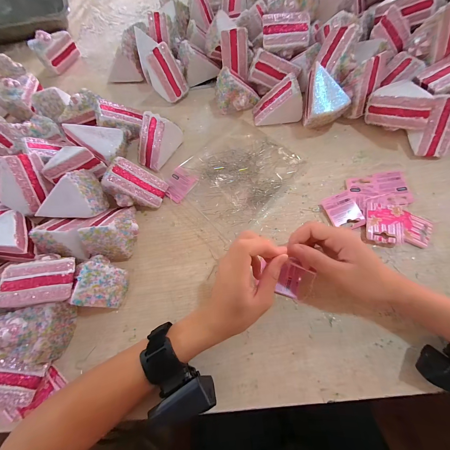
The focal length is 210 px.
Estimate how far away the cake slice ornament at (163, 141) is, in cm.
36.5
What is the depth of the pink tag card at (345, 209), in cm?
32.6
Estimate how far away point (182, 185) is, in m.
0.356
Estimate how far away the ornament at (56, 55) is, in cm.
48.9
